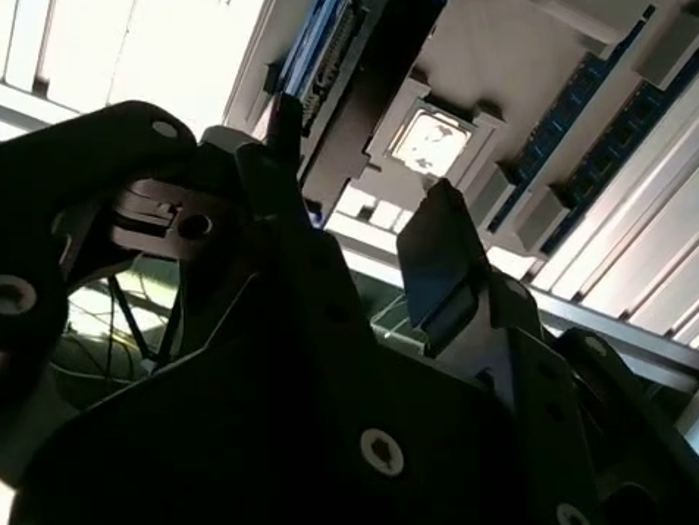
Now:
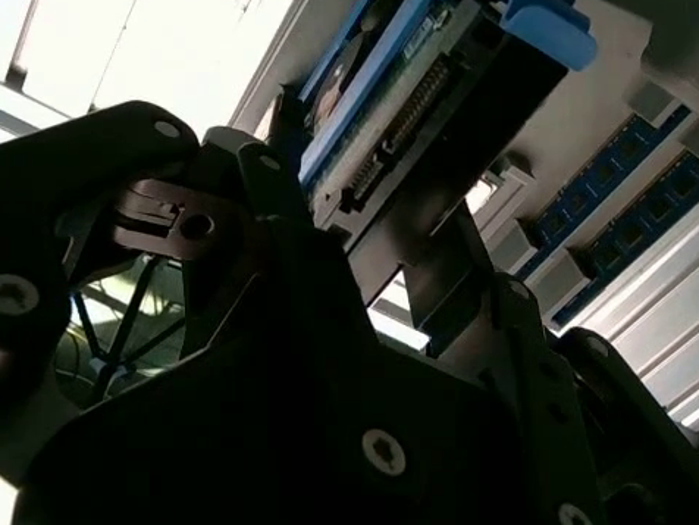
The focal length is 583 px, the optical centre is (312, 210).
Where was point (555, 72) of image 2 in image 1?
[434, 6]
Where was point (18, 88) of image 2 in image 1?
[43, 96]
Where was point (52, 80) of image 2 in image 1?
[72, 86]
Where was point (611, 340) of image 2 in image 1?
[607, 269]
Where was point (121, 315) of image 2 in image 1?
[166, 320]
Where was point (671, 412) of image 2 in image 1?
[678, 336]
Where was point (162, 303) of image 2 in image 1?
hidden
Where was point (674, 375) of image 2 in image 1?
[675, 298]
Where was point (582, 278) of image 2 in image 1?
[562, 209]
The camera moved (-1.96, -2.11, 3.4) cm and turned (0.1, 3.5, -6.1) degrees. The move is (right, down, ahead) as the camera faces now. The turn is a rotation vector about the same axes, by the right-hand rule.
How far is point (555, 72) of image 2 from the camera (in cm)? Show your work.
Same point in image 1: (434, 6)
Lens distortion: small
Corrected for the turn = (434, 6) rotated by (-0.1, -3.5, 6.1) degrees = (418, 22)
Shift in x = 418 - 555 = -137 px
Pixels from centre = 418 - 312 = 106 px
Depth = (focal length * move right - pixels from centre * move ahead) / shift = (583 * (-1.96) - 106 * 3.4) / (-137) = (-1142.68 - 360.4) / (-137) = -1503.08 / (-137) = 11.0 cm
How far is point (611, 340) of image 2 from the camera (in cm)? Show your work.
Same point in image 1: (607, 269)
Lens distortion: small
Corrected for the turn = (607, 269) rotated by (-0.1, -3.5, 6.1) degrees = (556, 297)
Shift in x = 556 - 611 = -55 px
Pixels from centre = 556 - 312 = 244 px
Depth = (focal length * move right - pixels from centre * move ahead) / shift = (583 * (-1.96) - 244 * 3.4) / (-55) = (-1142.68 - 829.6) / (-55) = -1972.28 / (-55) = 35.9 cm
